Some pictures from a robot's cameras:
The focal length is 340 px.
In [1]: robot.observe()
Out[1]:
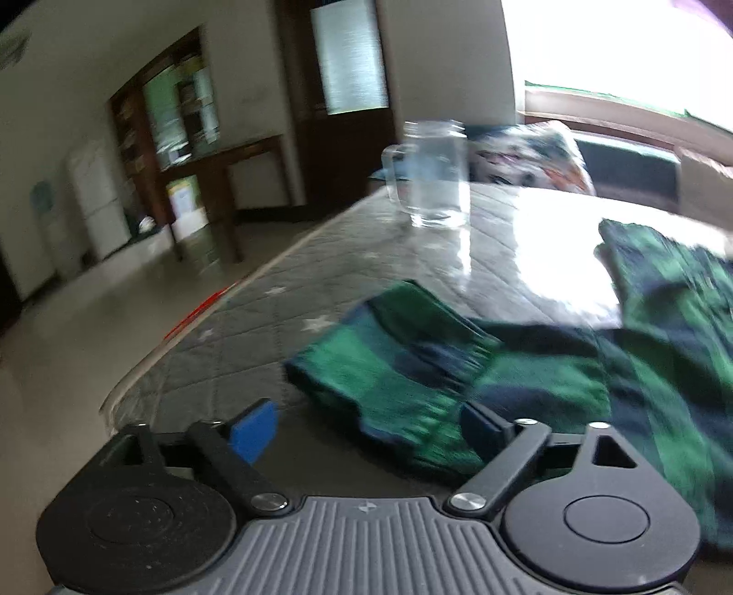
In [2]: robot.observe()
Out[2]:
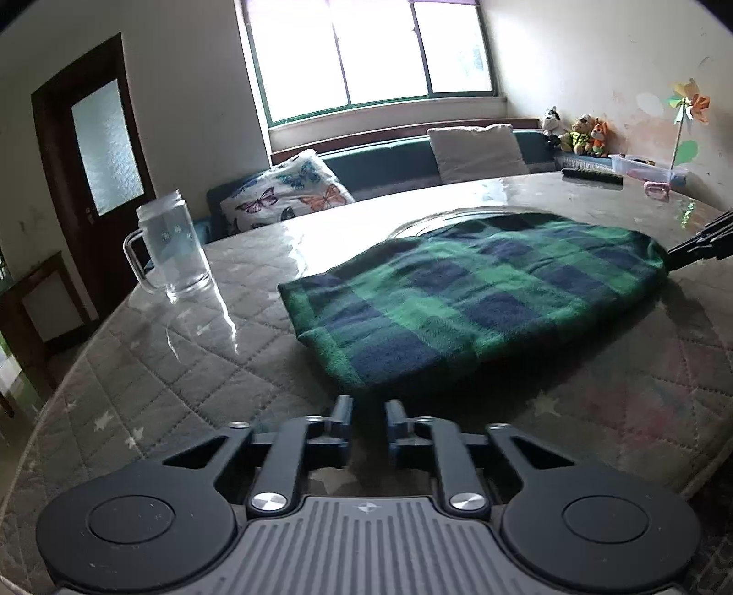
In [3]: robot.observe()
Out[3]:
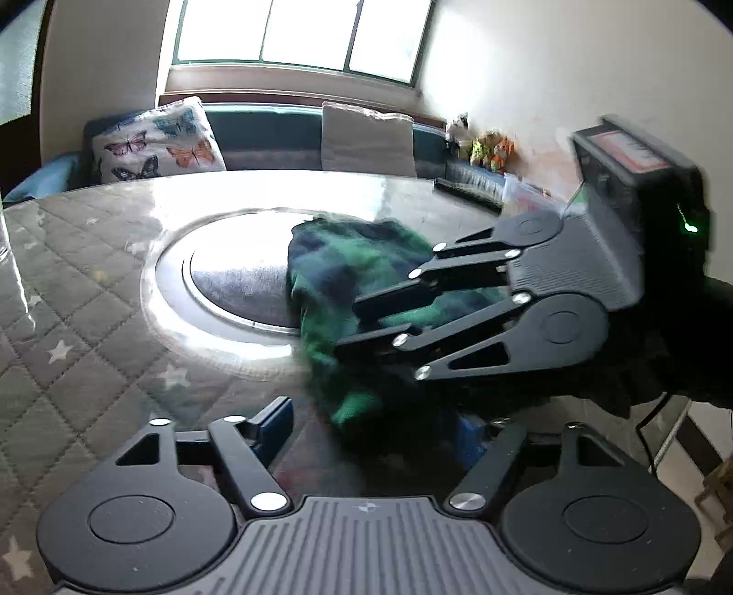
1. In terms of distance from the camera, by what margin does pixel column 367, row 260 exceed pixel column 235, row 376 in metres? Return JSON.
{"estimate_m": 0.08}
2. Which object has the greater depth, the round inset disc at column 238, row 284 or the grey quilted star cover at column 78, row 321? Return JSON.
{"estimate": "round inset disc"}
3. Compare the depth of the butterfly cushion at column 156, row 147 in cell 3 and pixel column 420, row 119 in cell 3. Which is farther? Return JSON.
{"estimate": "pixel column 420, row 119 in cell 3"}
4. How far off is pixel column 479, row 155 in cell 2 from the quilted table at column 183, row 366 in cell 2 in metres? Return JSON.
{"estimate_m": 2.04}
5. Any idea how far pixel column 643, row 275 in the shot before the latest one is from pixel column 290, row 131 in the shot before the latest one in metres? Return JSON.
{"estimate_m": 2.67}
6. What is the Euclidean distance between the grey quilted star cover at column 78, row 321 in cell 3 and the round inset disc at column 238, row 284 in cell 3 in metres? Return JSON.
{"estimate_m": 0.15}
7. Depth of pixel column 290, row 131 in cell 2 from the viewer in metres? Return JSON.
{"estimate_m": 2.31}
